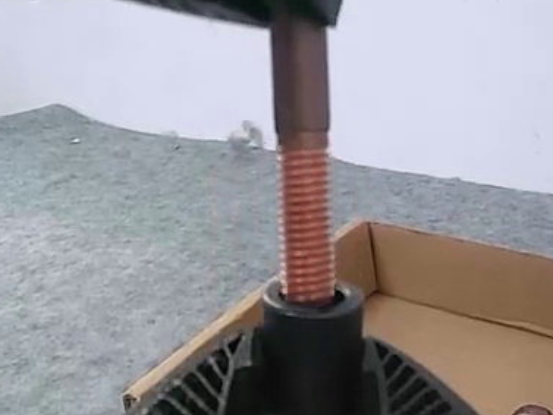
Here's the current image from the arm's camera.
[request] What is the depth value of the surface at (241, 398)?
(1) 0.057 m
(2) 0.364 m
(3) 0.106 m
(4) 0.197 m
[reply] 3
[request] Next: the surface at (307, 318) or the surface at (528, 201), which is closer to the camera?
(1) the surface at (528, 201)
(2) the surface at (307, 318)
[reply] 2
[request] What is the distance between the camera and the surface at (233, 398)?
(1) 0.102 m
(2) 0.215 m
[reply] 1
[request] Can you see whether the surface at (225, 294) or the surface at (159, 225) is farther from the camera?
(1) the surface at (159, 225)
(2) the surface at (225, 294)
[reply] 1
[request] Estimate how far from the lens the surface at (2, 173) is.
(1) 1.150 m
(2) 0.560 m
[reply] 2
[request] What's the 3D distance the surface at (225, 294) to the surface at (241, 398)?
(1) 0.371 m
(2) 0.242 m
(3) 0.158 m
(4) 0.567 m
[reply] 2
